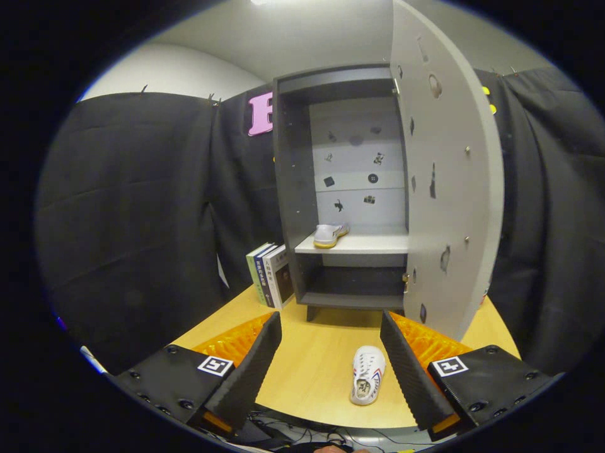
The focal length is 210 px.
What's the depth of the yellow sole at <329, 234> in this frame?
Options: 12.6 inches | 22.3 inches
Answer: 22.3 inches
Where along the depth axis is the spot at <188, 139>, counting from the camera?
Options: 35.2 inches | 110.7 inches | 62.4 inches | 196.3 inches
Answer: 35.2 inches
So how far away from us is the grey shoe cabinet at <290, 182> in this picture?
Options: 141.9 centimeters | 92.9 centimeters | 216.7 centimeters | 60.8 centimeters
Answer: 60.8 centimeters
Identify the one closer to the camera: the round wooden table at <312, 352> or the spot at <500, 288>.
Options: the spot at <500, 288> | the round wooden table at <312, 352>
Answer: the round wooden table at <312, 352>
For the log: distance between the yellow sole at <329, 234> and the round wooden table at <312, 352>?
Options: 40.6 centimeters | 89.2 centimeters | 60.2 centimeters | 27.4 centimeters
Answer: 40.6 centimeters
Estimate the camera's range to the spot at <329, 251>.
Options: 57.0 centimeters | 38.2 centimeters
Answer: 57.0 centimeters
